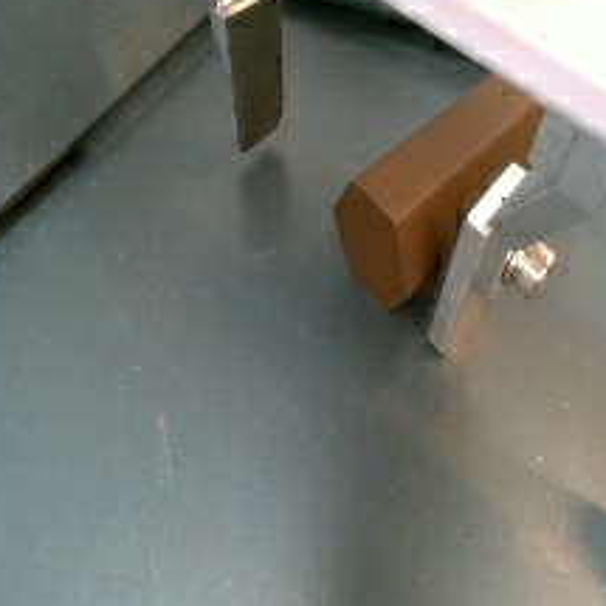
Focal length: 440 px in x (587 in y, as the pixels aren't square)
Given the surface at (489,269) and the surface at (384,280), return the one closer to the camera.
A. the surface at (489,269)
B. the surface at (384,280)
A.
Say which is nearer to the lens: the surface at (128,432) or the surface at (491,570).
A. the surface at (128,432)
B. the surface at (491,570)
B.
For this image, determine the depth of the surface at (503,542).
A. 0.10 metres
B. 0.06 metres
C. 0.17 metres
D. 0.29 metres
A.
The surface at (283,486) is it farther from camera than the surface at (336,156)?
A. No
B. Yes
A.
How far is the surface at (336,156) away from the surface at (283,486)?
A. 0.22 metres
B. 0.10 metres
B.
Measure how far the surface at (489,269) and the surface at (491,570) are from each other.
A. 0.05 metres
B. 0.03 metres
A.
